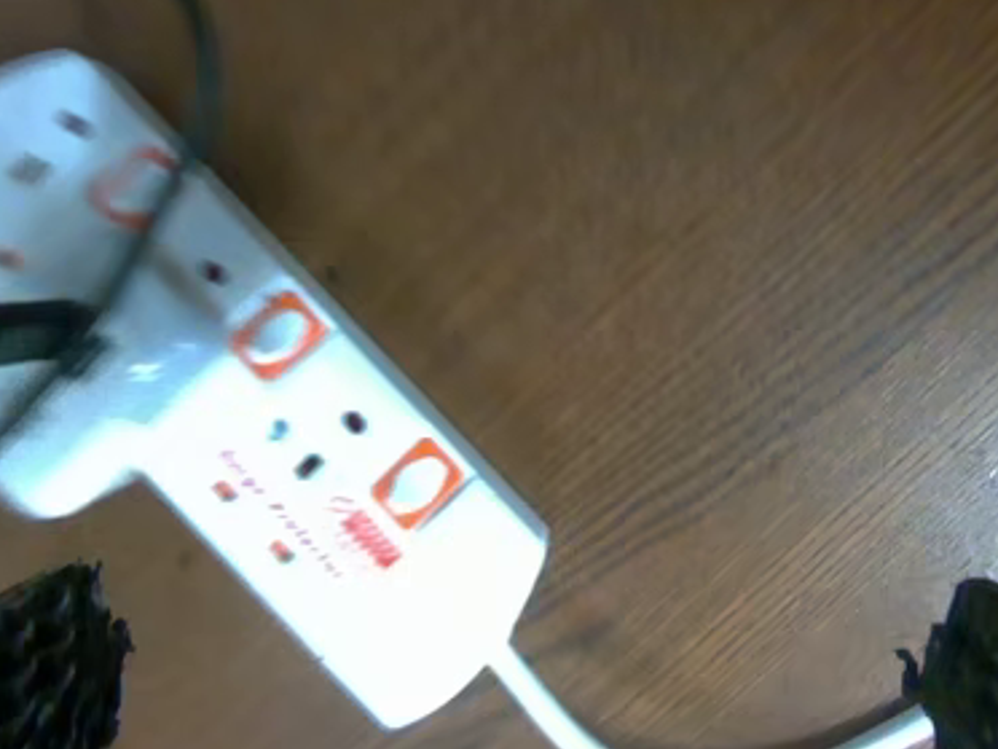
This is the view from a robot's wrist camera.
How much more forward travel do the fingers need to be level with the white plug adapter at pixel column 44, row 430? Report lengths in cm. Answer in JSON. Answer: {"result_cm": 9.8}
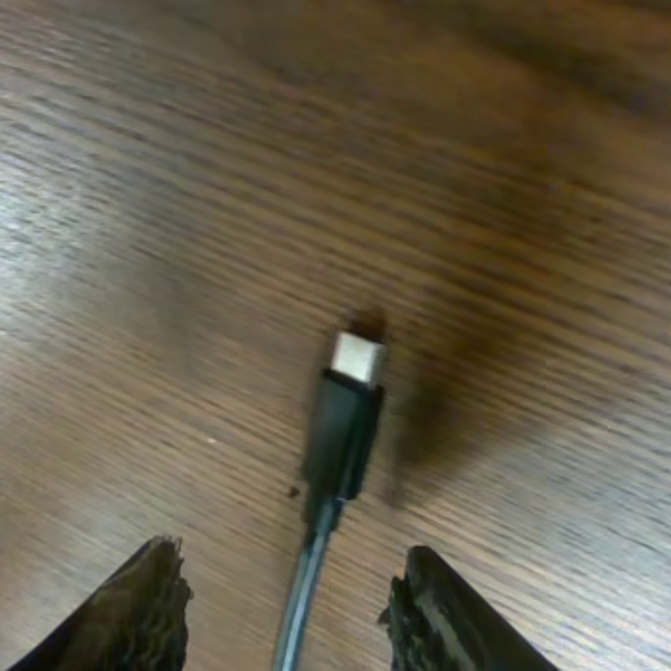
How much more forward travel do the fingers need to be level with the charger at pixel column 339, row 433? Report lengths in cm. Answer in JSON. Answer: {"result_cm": 1.3}
